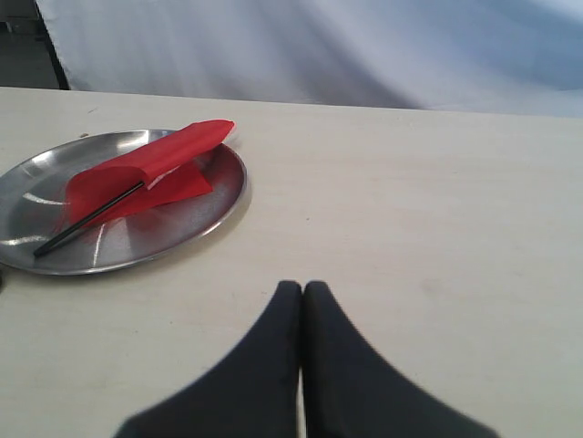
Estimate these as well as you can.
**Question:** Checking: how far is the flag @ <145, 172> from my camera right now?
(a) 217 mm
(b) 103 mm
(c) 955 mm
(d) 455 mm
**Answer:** (d) 455 mm

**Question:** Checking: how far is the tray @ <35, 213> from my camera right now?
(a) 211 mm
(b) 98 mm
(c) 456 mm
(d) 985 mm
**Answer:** (c) 456 mm

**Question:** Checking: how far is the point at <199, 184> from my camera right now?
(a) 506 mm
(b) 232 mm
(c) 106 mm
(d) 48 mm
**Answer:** (a) 506 mm

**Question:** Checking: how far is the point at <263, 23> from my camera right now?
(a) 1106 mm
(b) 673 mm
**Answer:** (a) 1106 mm

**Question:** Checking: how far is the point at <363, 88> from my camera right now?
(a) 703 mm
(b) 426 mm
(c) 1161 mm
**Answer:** (c) 1161 mm

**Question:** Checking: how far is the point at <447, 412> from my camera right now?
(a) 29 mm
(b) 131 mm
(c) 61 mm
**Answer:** (c) 61 mm

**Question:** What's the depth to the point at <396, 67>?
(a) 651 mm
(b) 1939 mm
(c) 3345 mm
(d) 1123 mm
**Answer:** (d) 1123 mm

